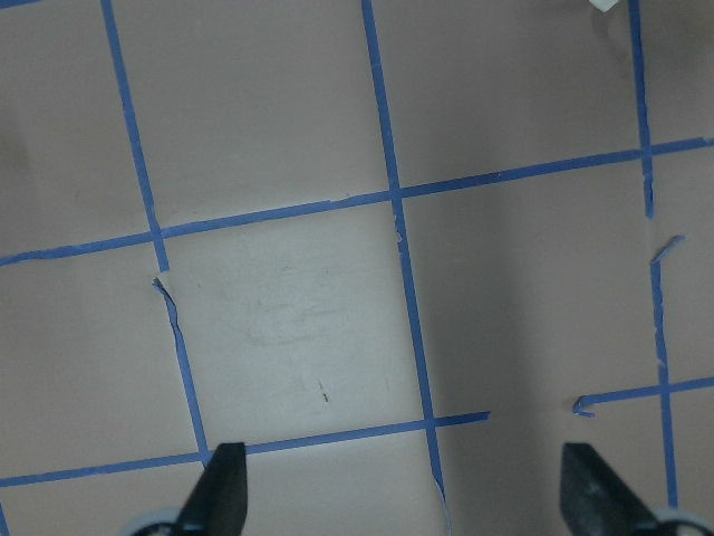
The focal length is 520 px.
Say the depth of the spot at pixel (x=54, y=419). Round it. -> ~0.55 m
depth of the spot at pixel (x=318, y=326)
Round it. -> ~0.52 m
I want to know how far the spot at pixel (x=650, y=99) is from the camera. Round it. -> ~0.48 m
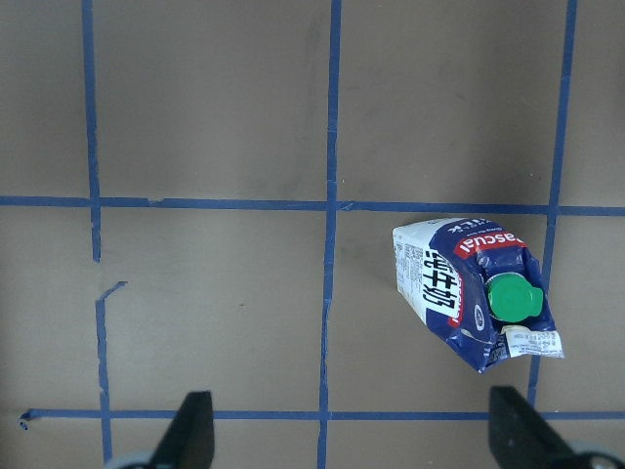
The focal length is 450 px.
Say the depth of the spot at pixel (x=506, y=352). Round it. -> ~0.30 m
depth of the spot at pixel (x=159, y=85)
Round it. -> ~0.45 m
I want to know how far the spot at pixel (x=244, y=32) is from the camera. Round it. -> ~0.45 m
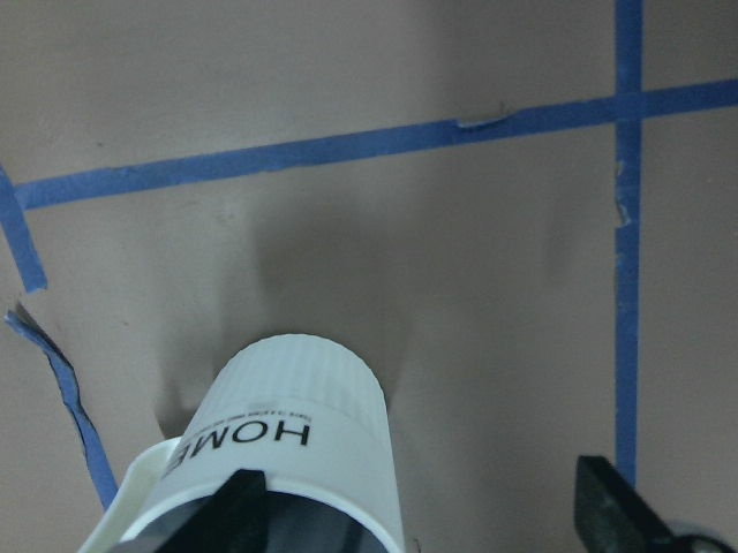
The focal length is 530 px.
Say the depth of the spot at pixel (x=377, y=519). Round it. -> ~0.14 m
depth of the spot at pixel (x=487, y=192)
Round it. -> ~0.21 m
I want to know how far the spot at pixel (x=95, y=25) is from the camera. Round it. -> ~0.19 m
